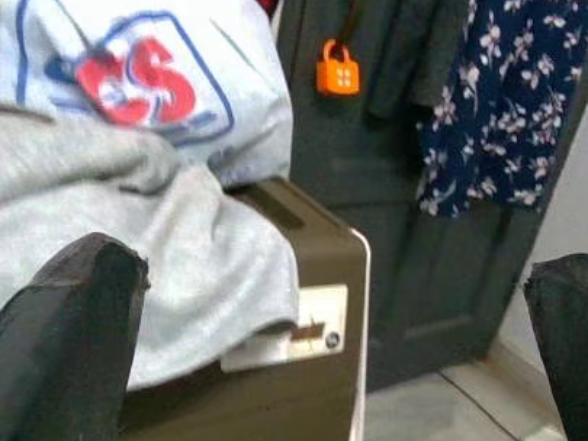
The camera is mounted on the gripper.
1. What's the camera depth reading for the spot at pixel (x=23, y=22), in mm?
390 mm
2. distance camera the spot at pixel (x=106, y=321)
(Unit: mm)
82 mm
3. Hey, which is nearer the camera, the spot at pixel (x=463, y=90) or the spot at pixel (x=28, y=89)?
the spot at pixel (x=28, y=89)
